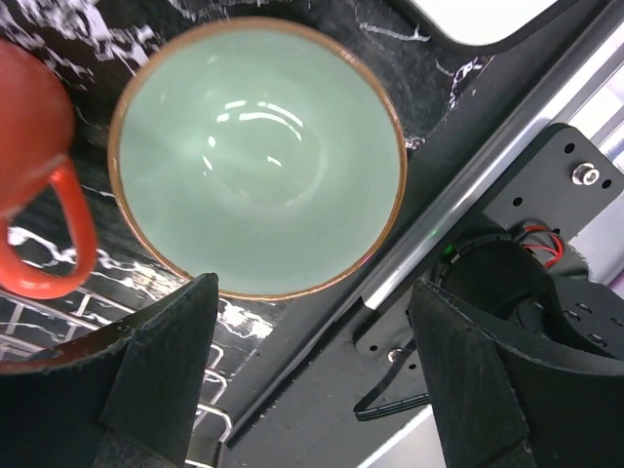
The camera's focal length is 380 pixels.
Within the frame, could more equal-width items be lined up side by side to the left of the red mug located at (29, 127) than to its right? Format: JSON
Answer: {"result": "no"}
The red mug located at (29, 127) sits toward which compass direction, west or east, if this photo was taken with the camera level and looking north? Format: JSON
Answer: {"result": "west"}
